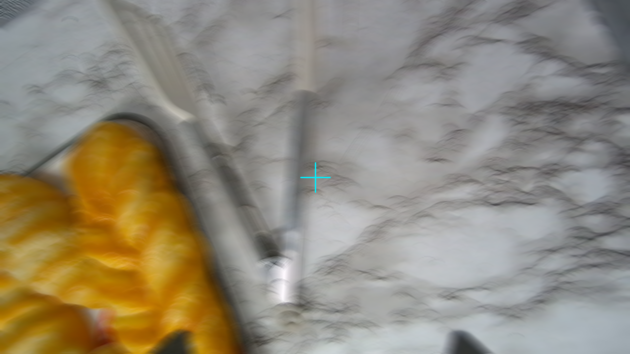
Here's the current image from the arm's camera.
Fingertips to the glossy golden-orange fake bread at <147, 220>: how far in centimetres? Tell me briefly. About 16.4 centimeters from the glossy golden-orange fake bread at <147, 220>.
